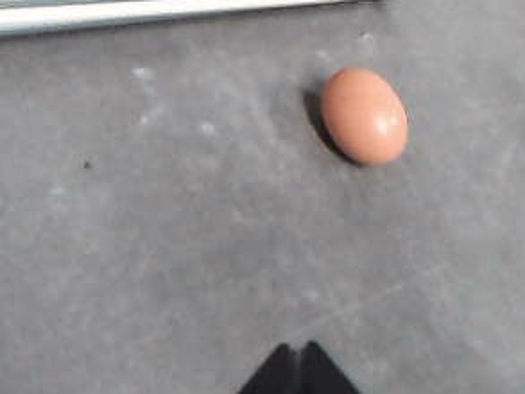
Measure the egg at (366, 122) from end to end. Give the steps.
Real span ≈ 5.9 cm
Edge pixels: (340, 70), (386, 161)
Span in the image = √((386 - 340)² + (161 - 70)²) = 102 px
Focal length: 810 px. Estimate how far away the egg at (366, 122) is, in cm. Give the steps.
Distance from the camera = focal length × real span / span in the image = 810 × 5.9 / 102 = 46.9 cm
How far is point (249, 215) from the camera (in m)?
0.410
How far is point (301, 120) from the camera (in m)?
0.467
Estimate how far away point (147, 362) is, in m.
0.341
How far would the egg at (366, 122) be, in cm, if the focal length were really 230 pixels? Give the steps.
Distance from the camera = focal length × real span / span in the image = 230 × 5.9 / 102 = 13.3 cm
